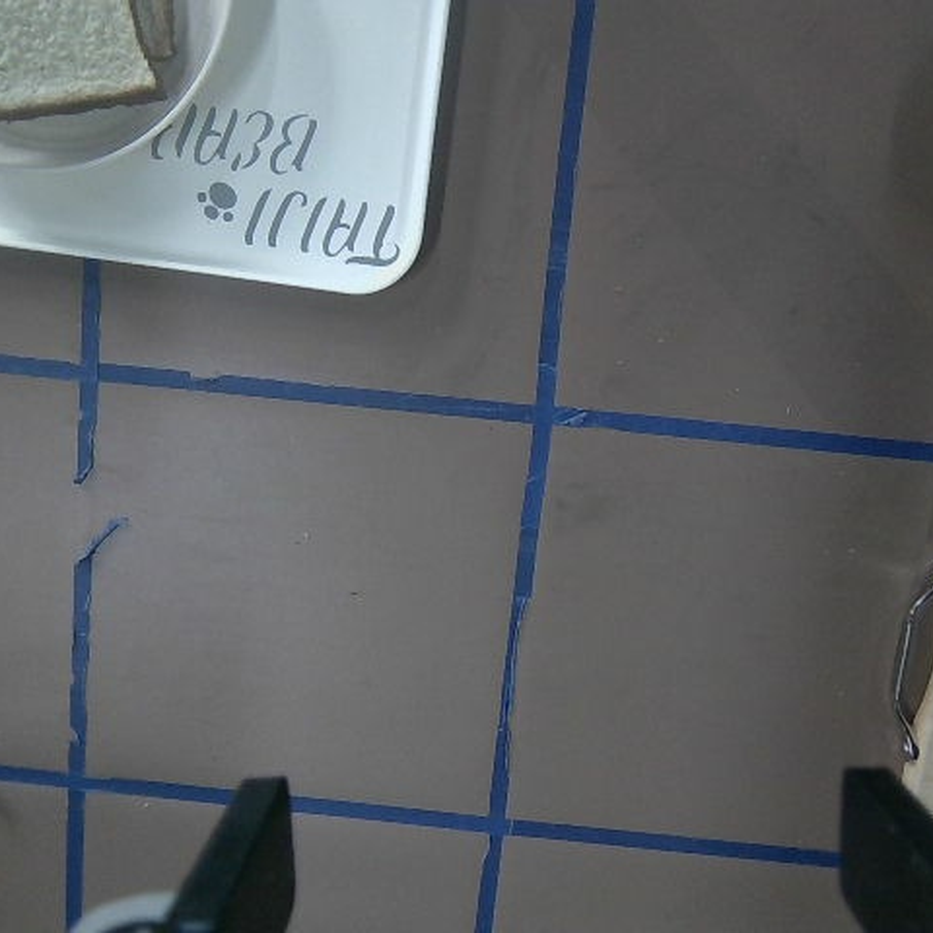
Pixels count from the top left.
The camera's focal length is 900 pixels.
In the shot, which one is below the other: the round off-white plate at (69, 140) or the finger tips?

In the shot, the finger tips are below the round off-white plate at (69, 140).

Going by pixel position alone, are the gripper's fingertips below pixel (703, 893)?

No.

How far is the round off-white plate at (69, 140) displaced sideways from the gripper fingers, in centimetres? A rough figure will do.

23cm left.

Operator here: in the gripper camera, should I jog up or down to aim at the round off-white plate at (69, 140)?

Up from the camera's view.

